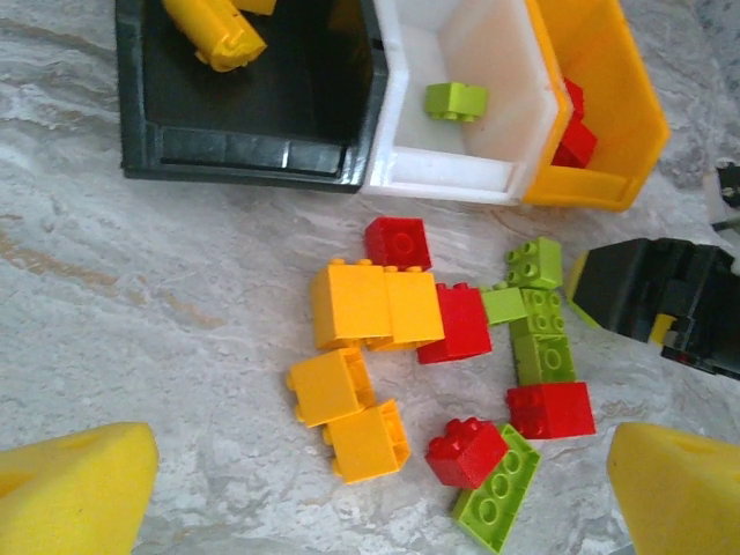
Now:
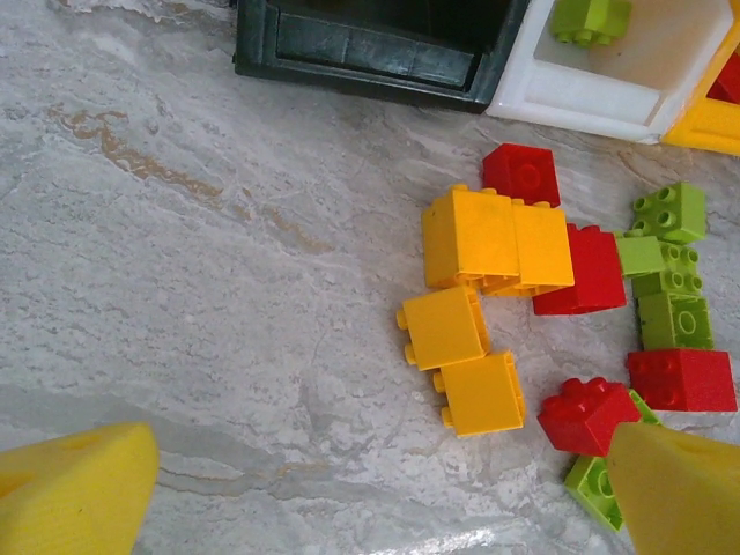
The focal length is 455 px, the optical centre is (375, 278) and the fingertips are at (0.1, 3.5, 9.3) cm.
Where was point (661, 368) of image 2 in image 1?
[530, 402]
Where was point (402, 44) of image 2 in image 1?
[276, 143]
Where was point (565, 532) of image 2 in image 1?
out of view
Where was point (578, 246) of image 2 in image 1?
[448, 303]
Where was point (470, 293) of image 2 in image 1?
[349, 353]
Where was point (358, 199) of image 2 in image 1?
[249, 275]
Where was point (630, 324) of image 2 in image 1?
[508, 363]
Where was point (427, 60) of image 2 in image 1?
[300, 154]
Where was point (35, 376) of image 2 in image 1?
out of view
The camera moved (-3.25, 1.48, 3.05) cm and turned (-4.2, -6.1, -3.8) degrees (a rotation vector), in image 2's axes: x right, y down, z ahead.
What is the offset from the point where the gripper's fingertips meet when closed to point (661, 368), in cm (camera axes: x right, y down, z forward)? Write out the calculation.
Match in image 1: (530, 402)
Lens distortion: small
Without the rotation = (530, 402) rotated by (4.2, 6.1, 3.8) degrees = (575, 383)
Shift in x = 575 - 661 = -86 px
Pixels from centre = 575 - 375 = 200 px
Depth = (focal length * move right - pixels from centre * move ahead) / shift = (455 * (-3.25) - 200 * 3.05) / (-86) = (-1478.75 - 610) / (-86) = -2088.75 / (-86) = 24.3 cm
Right of the camera ~ 15.5 cm
Down from the camera ~ 4.9 cm
Offset = (right, down, depth) - fingertips = (15.5, 4.9, 24.3) - (0.1, 3.5, 9.3) = (15.4, 1.4, 15.0) cm
Between the fingers? no
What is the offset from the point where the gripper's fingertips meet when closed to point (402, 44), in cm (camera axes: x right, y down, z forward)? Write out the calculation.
Match in image 1: (276, 143)
Lens distortion: small
Without the rotation = (276, 143) rotated by (4.2, 6.1, 3.8) degrees = (334, 104)
Shift in x = 334 - 402 = -68 px
Pixels from centre = 334 - 375 = -41 px
Depth = (focal length * move right - pixels from centre * move ahead) / shift = (455 * (-3.25) - (-41) * 3.05) / (-68) = (-1478.75 - (-125.05)) / (-68) = -1353.7 / (-68) = 19.9 cm
Right of the camera = (x - centre x) * depth / focal length = (402 - 375) * 19.9 / 455 = 1.2 cm
Down from the camera = (y - centre y) * depth / focal length = (44 - 278) * 19.9 / 455 = -10.2 cm
Offset = (right, down, depth) - fingertips = (1.2, -10.2, 19.9) - (0.1, 3.5, 9.3) = (1.1, -13.7, 10.6) cm
Between the fingers? no
